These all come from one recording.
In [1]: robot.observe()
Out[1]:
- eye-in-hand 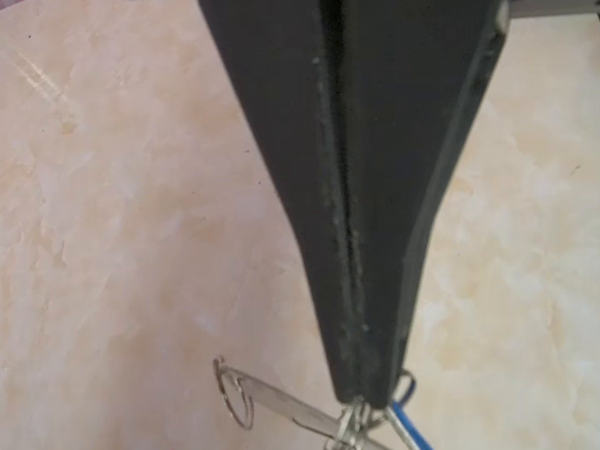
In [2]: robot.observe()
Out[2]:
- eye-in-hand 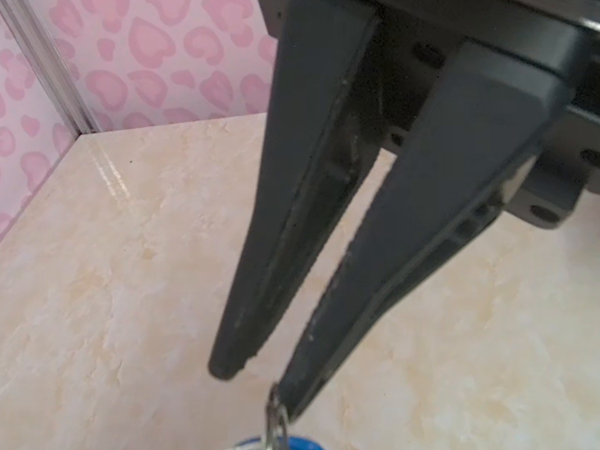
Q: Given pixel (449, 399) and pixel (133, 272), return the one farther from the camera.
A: pixel (133, 272)
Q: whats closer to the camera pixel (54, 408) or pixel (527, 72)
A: pixel (527, 72)
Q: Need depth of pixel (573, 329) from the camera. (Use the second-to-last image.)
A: ~0.305 m
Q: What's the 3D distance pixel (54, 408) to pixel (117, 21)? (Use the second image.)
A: ~0.501 m
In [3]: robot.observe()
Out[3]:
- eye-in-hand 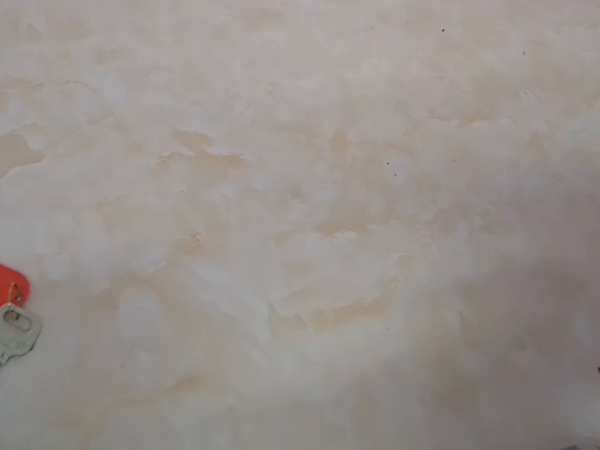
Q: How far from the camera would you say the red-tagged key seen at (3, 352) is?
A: ~0.266 m
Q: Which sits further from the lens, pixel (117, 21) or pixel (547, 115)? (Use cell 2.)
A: pixel (117, 21)
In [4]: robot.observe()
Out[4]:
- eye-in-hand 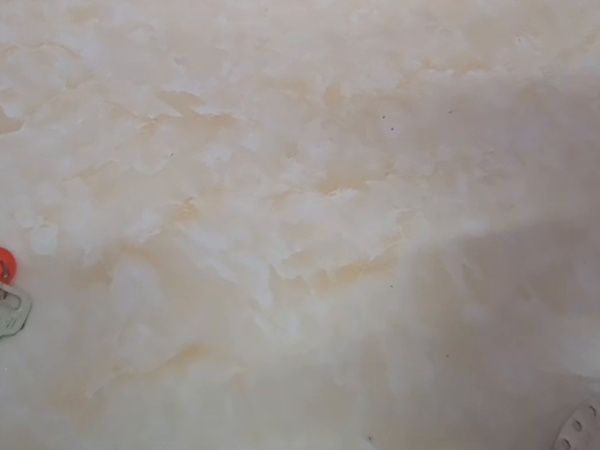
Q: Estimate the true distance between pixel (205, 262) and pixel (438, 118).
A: ~0.184 m
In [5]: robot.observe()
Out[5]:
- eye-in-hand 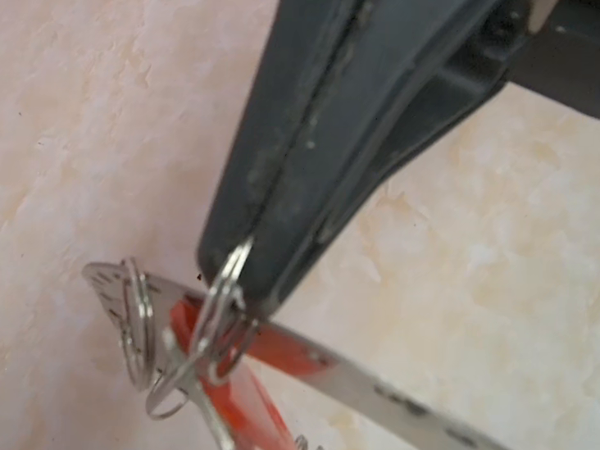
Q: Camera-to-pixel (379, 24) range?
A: ~0.066 m
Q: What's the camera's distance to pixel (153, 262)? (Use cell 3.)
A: ~0.307 m
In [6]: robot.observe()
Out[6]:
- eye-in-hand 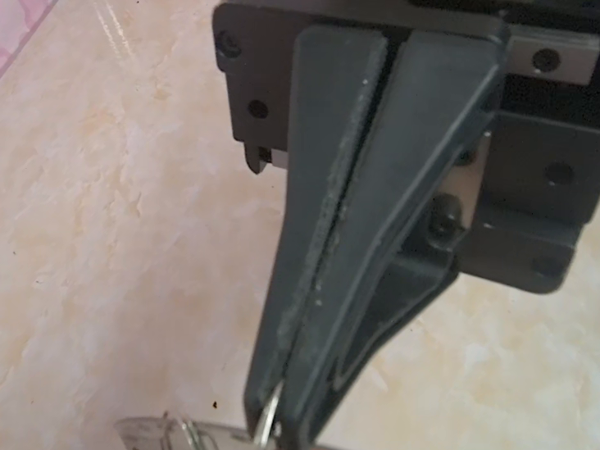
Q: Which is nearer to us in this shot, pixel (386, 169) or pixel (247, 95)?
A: pixel (386, 169)
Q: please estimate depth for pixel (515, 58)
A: ~0.130 m
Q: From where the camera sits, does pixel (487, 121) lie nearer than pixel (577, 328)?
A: yes
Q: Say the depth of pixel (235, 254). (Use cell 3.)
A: ~0.319 m
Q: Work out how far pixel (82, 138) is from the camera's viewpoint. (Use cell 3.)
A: ~0.337 m
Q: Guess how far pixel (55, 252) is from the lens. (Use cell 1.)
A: ~0.462 m
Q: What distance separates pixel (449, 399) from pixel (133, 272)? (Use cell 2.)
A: ~0.344 m
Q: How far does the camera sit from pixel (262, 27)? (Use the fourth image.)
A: ~0.374 m
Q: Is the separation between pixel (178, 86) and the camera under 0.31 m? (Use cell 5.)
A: no
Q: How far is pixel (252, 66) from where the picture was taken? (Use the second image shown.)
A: ~0.767 m
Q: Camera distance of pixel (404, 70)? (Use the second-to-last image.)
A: ~0.067 m
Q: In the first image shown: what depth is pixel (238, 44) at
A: ~0.084 m
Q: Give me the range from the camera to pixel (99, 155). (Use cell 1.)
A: ~0.498 m
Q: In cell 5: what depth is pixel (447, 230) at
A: ~0.352 m
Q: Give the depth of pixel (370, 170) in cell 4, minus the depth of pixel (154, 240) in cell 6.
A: -0.135 m
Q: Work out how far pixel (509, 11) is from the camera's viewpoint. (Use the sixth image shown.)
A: ~0.130 m
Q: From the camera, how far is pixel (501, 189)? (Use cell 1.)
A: ~0.350 m
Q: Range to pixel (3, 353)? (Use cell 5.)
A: ~0.363 m
